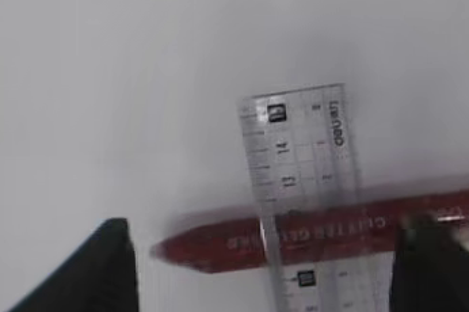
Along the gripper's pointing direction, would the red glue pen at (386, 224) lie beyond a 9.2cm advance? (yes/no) no
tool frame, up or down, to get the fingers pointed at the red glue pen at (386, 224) It's down.
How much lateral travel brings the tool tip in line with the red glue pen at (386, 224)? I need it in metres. Looks like 0.036m right.
